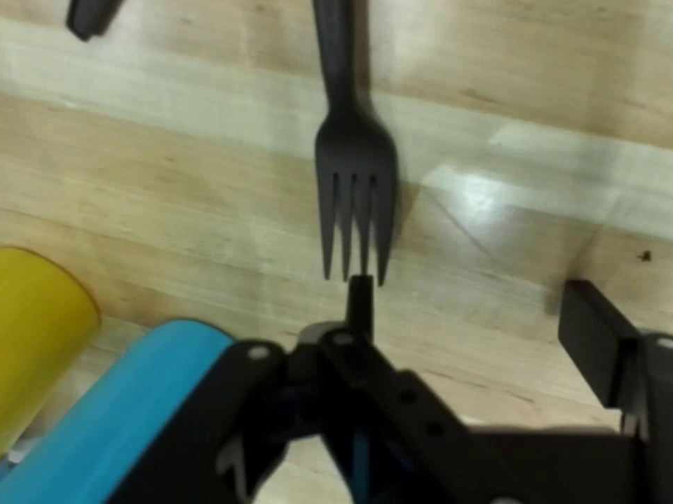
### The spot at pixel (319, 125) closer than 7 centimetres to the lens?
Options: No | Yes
No

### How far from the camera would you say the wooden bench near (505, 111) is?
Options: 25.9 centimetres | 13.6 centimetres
13.6 centimetres

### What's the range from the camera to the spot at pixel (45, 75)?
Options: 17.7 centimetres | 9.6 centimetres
17.7 centimetres

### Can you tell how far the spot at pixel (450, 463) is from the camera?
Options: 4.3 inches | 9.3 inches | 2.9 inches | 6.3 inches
2.9 inches

